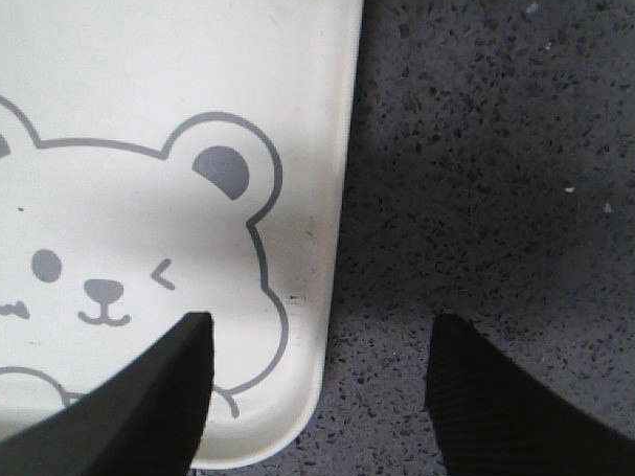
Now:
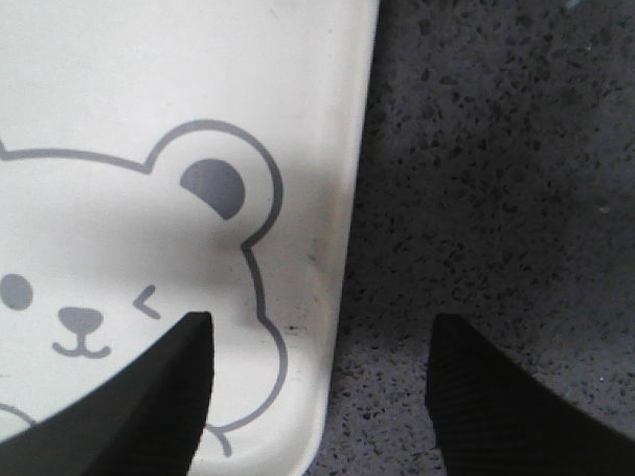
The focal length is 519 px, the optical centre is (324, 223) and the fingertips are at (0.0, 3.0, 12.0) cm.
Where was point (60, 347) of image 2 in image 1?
[85, 316]
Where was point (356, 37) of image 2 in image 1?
[344, 38]
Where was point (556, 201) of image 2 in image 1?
[524, 182]
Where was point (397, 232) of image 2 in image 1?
[384, 211]
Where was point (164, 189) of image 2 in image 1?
[178, 173]
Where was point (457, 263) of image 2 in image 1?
[439, 238]
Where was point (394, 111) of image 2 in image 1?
[379, 104]
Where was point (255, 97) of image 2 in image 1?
[258, 92]
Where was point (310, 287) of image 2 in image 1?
[308, 260]
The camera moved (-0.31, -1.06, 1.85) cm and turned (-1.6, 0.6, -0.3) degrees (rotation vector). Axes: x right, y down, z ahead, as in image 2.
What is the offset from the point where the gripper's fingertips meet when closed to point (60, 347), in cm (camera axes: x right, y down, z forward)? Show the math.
In image 1: (85, 316)
Lens distortion: small
Corrected for the turn = (85, 316) rotated by (1.6, -0.6, 0.3) degrees = (79, 300)
Shift in y = 300 - 347 = -47 px
Pixels from centre = 300 - 223 = 77 px
Depth = (focal length × move down - pixels from centre × move ahead) / shift = (519 × (-1.06) - 77 × 1.85) / (-47) = (-550.14 - 142.45) / (-47) = -692.59 / (-47) = 14.7 cm
Right of the camera = (x - centre x) × depth / focal length = (60 - 324) × 14.7 / 519 = -7.5 cm
Down from the camera = (y - centre y) × depth / focal length = (347 - 223) × 14.7 / 519 = 3.5 cm
Offset = (right, down, depth) - fingertips = (-7.5, 3.5, 14.7) - (0.0, 3.0, 12.0) = (-7.5, 0.5, 2.7) cm
Would the fingertips close on that exact spot? no
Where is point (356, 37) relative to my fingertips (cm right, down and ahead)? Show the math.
In image 1: (344, 38)
Lens distortion: small
Corrected for the turn = (344, 38) rotated by (1.6, -0.6, 0.3) degrees = (340, 22)
Shift in x = 340 - 356 = -16 px
Pixels from centre = 340 - 324 = 16 px
Depth = (focal length × move right - pixels from centre × move ahead) / shift = (519 × (-0.31) - 16 × 1.85) / (-16) = (-160.89 - 29.6) / (-16) = -190.49 / (-16) = 11.9 cm
Right of the camera = (x - centre x) × depth / focal length = (356 - 324) × 11.9 / 519 = 0.7 cm
Down from the camera = (y - centre y) × depth / focal length = (37 - 223) × 11.9 / 519 = -4.3 cm
Offset = (right, down, depth) - fingertips = (0.7, -4.3, 11.9) - (0.0, 3.0, 12.0) = (0.7, -7.3, -0.1) cm
Would the fingertips close on that exact spot? no
